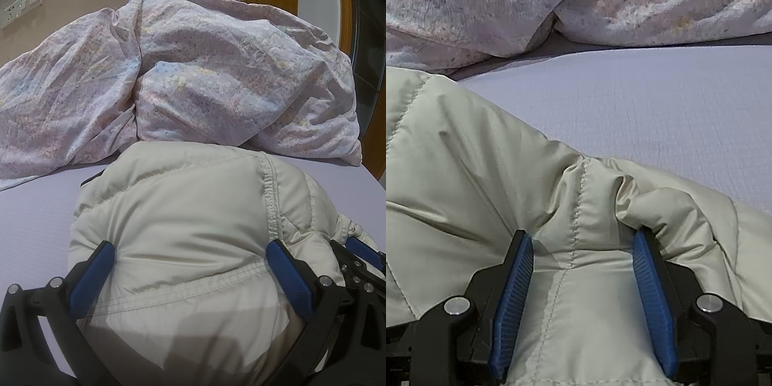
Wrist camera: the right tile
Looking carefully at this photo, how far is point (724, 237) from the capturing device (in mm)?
121

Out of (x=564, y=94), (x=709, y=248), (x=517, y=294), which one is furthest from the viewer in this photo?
(x=564, y=94)

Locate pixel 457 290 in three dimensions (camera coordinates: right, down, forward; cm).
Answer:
(-4.2, 3.5, 11.0)

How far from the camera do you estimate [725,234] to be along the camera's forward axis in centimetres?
12.1

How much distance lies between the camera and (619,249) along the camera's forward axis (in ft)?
0.41

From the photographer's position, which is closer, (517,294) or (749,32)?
(517,294)

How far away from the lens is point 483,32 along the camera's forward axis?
11.18 inches

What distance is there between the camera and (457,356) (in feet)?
0.21

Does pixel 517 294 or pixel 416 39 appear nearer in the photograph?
pixel 517 294

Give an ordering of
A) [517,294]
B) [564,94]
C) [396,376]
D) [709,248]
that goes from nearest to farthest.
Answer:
[396,376], [517,294], [709,248], [564,94]

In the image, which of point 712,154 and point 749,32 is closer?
point 712,154

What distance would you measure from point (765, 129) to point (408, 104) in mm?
224

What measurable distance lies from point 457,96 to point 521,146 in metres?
0.03

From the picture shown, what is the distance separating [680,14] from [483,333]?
29.9 centimetres

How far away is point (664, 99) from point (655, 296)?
7.73 inches

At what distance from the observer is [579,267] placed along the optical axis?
0.408ft

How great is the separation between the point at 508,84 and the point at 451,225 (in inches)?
8.35

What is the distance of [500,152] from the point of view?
4.97 inches

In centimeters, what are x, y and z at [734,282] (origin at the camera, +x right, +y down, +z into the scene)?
(5.5, 3.3, 11.0)

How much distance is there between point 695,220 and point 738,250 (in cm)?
2.2

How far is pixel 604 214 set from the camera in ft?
0.40

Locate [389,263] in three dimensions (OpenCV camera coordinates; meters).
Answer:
(-0.063, 0.025, 0.099)
